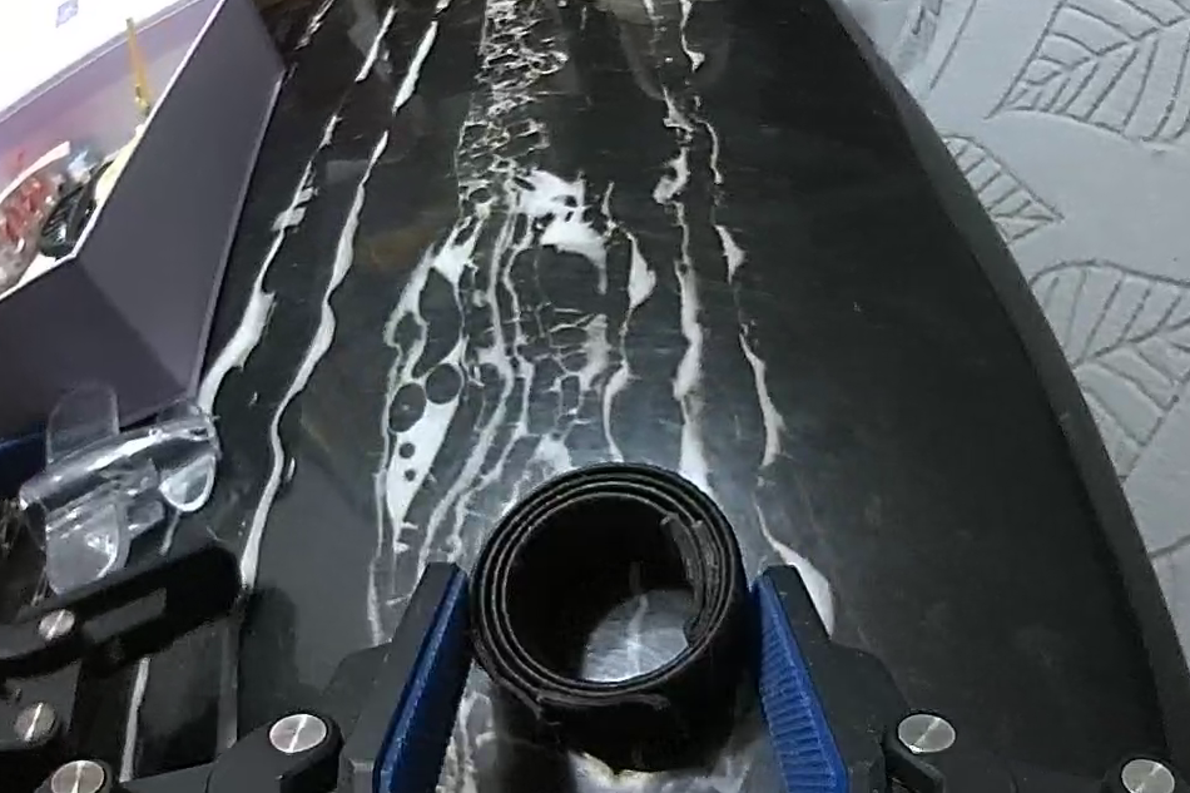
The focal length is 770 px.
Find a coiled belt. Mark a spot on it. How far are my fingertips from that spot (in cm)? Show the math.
Where the fingertips would meet: at (618, 592), depth: about 12.9 cm
Coiled belt: at (603, 534), depth: about 12.9 cm
Ahead = object depth - fingertip depth = 12.9 - 12.9 = 0.0 cm
Right of the fingertips: about -0.3 cm
Down from the fingertips: about -1.0 cm
Straight-line distance = sqrt(ahead^2 + right^2 + down^2) = sqrt(0.0^2 + (-0.3)^2 + (-1.0)^2) = 1.0 cm
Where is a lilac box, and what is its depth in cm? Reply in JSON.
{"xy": [39, 65], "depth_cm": 30.7}
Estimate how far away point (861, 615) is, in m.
0.125
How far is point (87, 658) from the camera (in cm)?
10.7
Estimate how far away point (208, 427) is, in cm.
18.2
